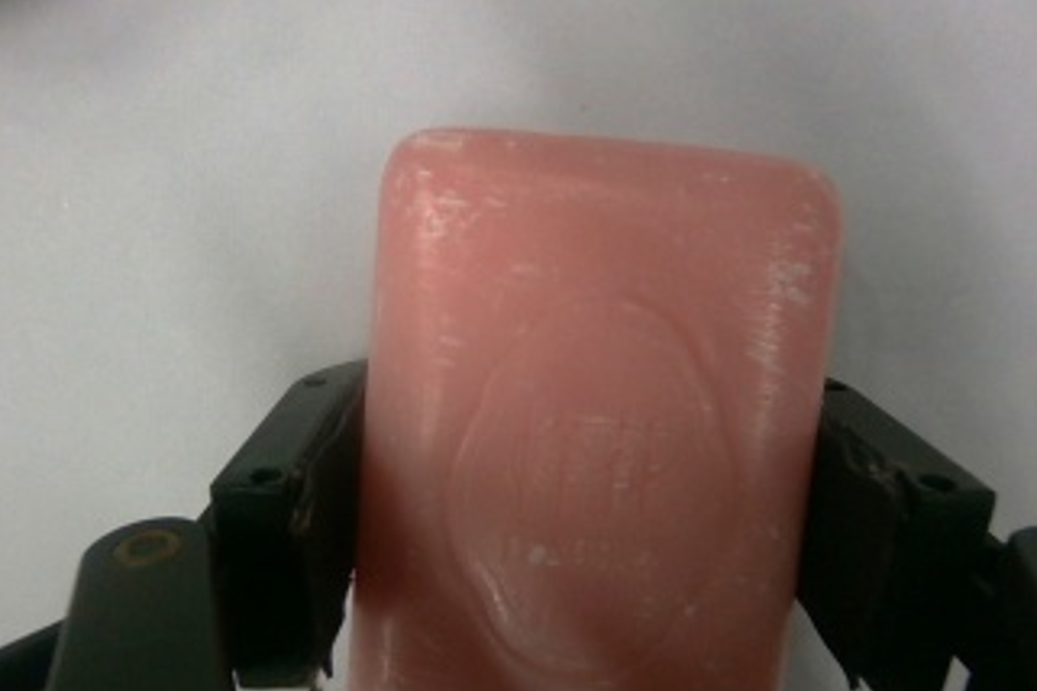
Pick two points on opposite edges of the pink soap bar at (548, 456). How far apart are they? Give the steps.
Real size ≈ 4.6 cm
Edges: (366, 442), (804, 477)
Size in the image = √((804 − 366)² + (477 − 442)²) = 439 px
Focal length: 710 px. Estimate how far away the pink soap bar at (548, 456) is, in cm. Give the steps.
Distance = focal length × real size ÷ size in the image = 710 × 4.6 ÷ 439 = 7.4 cm
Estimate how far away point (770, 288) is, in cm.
6.8
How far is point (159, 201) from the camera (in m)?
0.106
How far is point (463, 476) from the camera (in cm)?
7.0
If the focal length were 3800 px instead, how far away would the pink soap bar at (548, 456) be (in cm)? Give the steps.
Distance = focal length × real size ÷ size in the image = 3800 × 4.6 ÷ 439 = 39.8 cm
